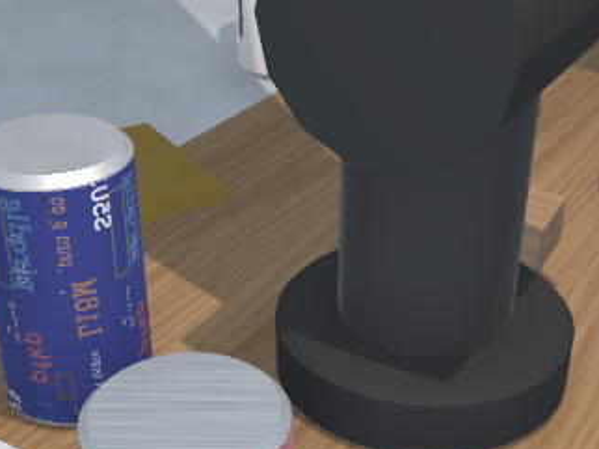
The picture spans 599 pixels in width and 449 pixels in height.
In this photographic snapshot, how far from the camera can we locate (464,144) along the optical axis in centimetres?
38.7

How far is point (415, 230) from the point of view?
436mm

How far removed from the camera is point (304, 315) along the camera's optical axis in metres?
0.49

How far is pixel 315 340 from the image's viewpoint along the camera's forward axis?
47.7cm

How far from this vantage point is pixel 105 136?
0.45 metres

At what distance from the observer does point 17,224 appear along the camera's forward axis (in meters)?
0.43

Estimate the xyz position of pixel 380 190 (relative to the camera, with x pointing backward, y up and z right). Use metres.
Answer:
(-0.437, 0.013, 0.033)

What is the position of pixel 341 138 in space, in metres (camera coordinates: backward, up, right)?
(-0.415, 0.032, 0.016)

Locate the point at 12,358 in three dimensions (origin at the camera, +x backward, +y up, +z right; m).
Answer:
(-0.466, -0.057, -0.121)

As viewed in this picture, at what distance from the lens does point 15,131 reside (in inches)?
17.92

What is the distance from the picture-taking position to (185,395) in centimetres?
44.2

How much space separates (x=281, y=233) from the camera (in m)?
0.63
